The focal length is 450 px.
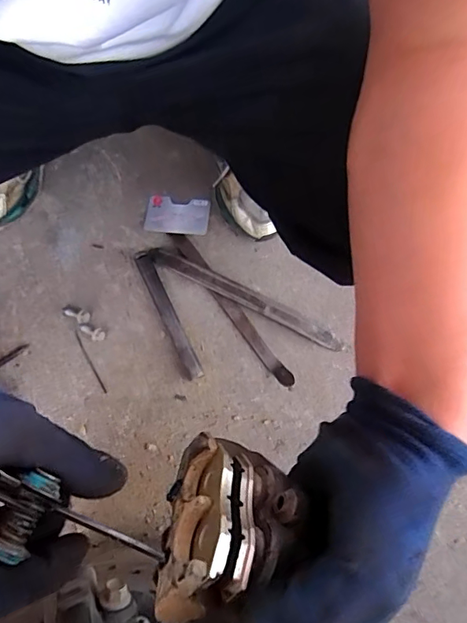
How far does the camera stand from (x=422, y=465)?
195 mm

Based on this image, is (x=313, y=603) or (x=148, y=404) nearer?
(x=313, y=603)

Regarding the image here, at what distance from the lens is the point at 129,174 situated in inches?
25.44

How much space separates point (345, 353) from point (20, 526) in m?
0.451

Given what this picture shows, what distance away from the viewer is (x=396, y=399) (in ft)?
0.702

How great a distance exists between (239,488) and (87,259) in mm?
470

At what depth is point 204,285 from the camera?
0.596 m

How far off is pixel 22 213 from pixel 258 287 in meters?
0.347

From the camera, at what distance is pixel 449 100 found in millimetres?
222

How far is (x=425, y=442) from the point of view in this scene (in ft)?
0.652

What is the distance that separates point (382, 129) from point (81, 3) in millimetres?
185

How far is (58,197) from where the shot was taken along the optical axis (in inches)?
25.33

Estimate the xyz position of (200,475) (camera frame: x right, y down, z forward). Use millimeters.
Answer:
(-18, 90, 248)

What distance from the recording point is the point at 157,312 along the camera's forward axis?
60.1 centimetres

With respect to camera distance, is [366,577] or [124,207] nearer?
[366,577]

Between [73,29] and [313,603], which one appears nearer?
[313,603]

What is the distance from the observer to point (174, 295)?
0.606 meters

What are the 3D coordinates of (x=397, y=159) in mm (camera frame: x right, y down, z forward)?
(85, -79, 234)

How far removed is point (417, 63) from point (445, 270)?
10.8 cm

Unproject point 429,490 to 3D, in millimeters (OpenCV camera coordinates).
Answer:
(83, 75, 190)

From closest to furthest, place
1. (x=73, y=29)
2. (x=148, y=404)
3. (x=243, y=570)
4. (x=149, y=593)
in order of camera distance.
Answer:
(x=243, y=570) → (x=73, y=29) → (x=149, y=593) → (x=148, y=404)

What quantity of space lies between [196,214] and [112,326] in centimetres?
19.1

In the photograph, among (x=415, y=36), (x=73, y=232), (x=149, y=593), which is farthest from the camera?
(x=73, y=232)
